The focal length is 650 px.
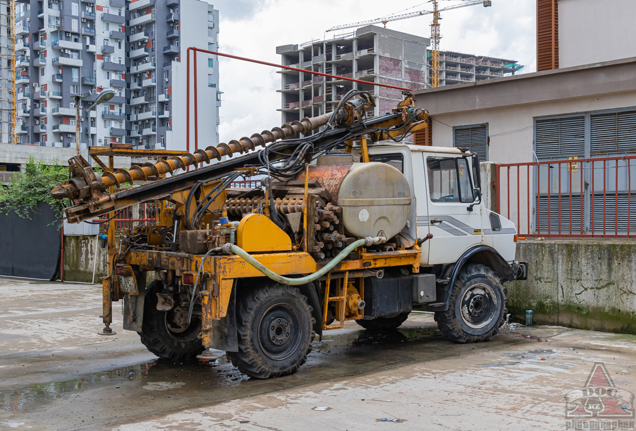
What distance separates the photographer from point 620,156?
12.0 metres

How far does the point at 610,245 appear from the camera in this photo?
9836 millimetres

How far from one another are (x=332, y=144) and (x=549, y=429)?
15.5 feet

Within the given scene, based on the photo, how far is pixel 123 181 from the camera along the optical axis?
727 centimetres

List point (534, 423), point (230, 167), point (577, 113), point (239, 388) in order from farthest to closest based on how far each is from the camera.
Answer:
point (577, 113) → point (230, 167) → point (239, 388) → point (534, 423)

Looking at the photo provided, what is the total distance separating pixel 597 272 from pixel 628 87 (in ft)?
12.6

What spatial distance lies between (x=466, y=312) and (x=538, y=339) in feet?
4.01

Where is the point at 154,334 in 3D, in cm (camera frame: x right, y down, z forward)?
(-201, 147, 802)

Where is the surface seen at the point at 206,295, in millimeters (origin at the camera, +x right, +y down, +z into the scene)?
(-1138, 813, 6645)

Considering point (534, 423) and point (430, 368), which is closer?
point (534, 423)

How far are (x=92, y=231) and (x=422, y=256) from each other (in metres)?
11.7

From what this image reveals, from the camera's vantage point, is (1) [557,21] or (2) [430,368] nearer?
(2) [430,368]

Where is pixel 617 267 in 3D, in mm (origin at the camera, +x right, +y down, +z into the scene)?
(4492, 788, 9773)

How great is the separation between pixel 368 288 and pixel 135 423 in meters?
3.47

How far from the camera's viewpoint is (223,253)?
6840 millimetres

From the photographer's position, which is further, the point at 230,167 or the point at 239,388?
the point at 230,167

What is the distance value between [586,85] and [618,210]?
2.41m

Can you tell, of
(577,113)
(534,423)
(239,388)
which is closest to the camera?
(534,423)

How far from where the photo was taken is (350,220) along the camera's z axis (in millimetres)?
7547

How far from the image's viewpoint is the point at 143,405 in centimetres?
611

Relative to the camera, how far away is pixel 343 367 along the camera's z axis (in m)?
7.67

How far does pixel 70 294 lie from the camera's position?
15180mm

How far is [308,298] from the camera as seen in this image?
7.47m
